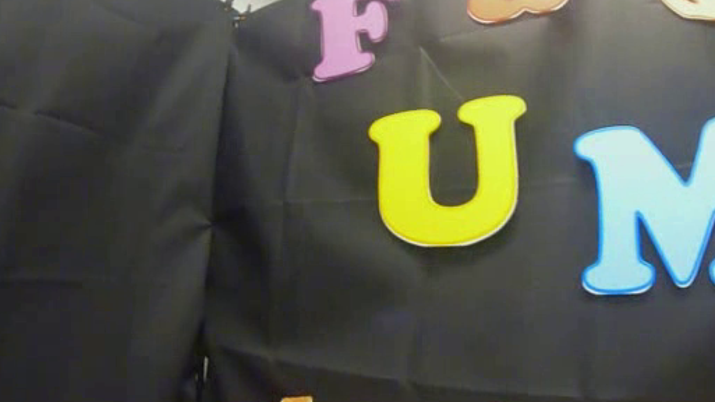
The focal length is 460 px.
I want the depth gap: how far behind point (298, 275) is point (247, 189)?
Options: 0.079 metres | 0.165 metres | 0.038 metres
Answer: 0.165 metres
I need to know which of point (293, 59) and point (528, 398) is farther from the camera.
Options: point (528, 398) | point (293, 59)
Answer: point (293, 59)
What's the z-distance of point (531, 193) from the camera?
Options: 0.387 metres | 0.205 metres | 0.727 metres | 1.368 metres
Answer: 0.727 metres
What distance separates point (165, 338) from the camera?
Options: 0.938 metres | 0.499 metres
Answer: 0.938 metres
